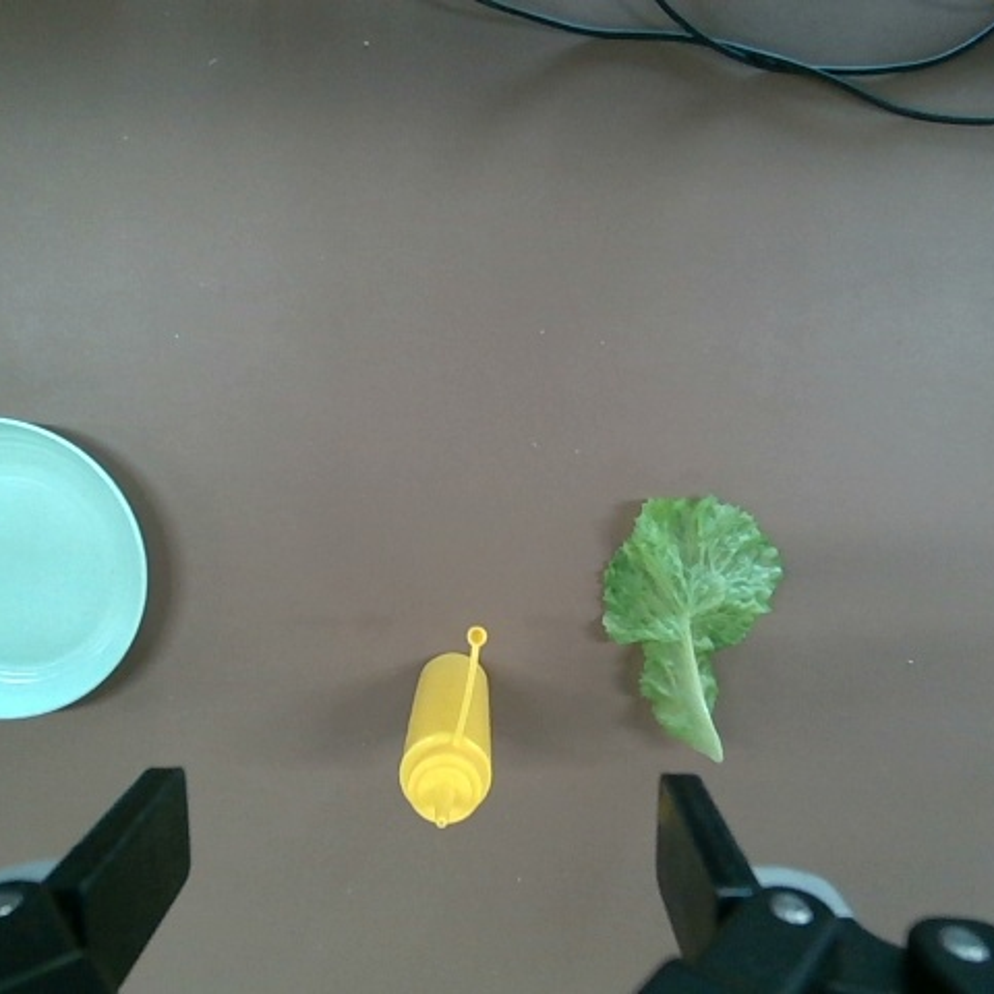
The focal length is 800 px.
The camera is 53.3 cm above the table.
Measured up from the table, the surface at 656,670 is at 2.0 cm.
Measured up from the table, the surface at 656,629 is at 1.9 cm.
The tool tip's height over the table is 37.8 cm.
